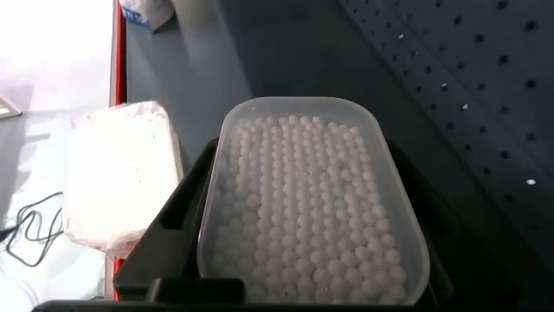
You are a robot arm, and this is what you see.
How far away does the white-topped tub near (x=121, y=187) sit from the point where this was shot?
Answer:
Close to 16.1cm.
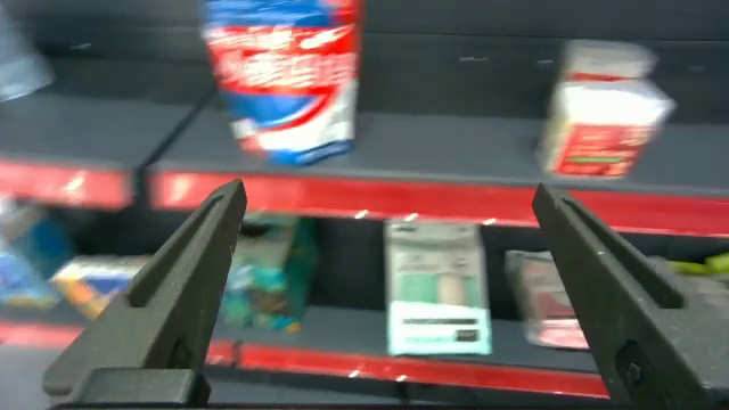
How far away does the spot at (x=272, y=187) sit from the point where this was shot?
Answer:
Close to 39.3cm.
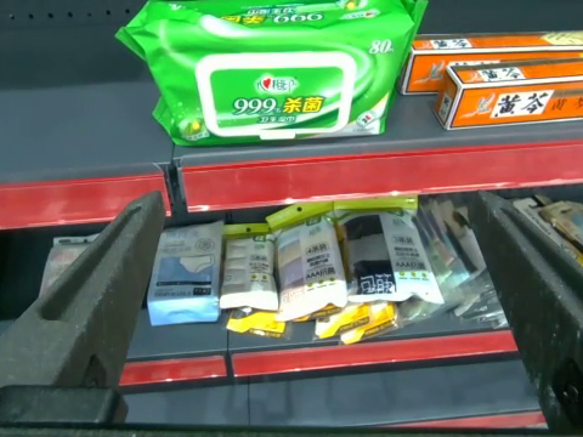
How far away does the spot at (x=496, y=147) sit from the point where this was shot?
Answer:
Close to 36.5cm.
